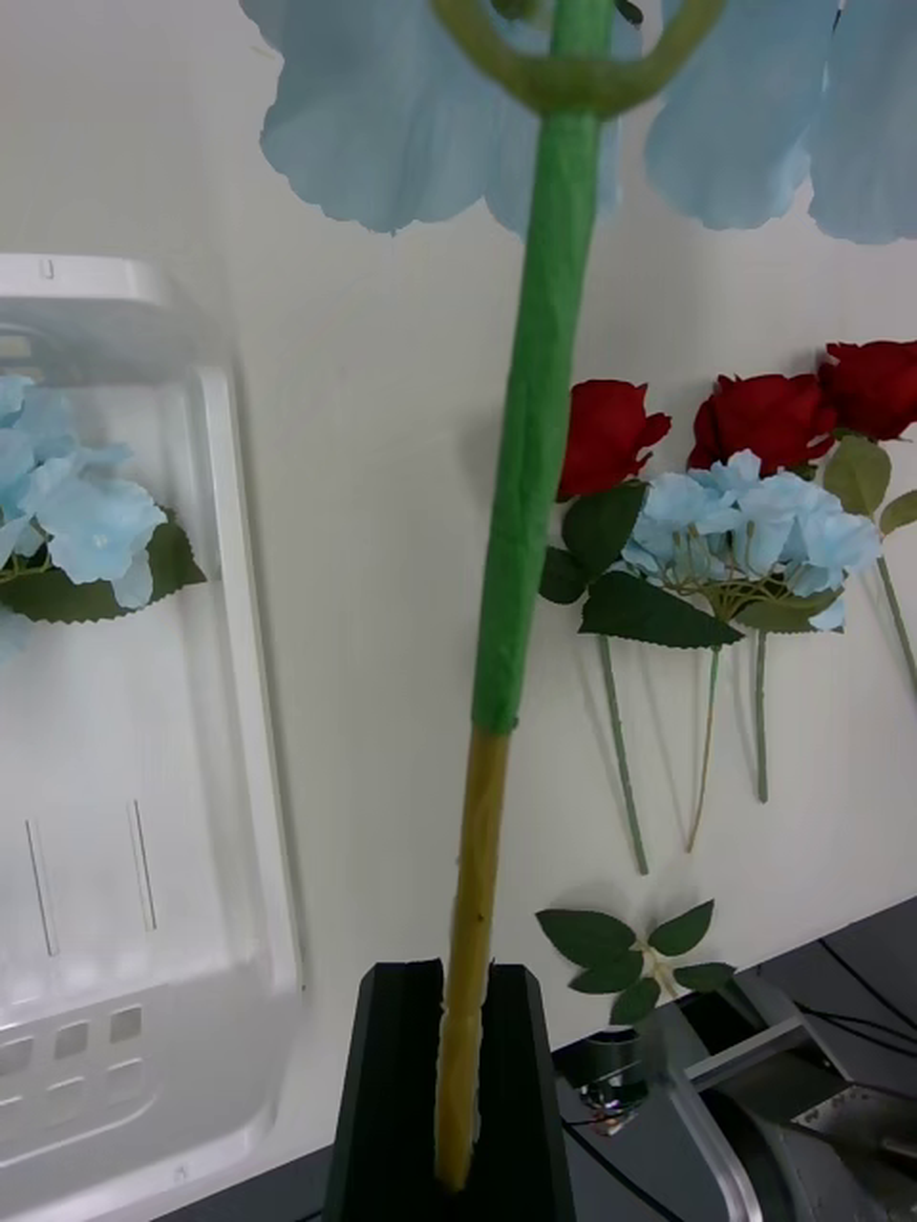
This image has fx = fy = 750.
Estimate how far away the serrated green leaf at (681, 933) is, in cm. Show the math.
True size ≈ 4.6 cm
Opposite edges: (653, 948), (712, 919)
Apparent size = √((712 - 653)² + (948 - 919)²) = 66 px
Depth = focal length · true size / apparent size = 750 · 4.6 / 66 = 52.3 cm
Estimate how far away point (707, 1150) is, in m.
0.74
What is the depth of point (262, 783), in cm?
38.4
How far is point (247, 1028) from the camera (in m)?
0.37
